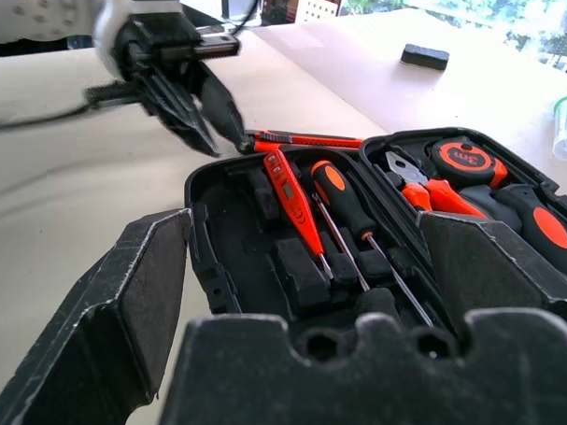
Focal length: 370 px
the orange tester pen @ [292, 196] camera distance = 0.27 metres.
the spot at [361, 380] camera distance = 0.05 metres.
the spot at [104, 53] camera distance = 0.26 metres.
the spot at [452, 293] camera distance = 0.08 metres.
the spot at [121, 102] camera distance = 0.27 metres.
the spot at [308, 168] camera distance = 0.31 metres.
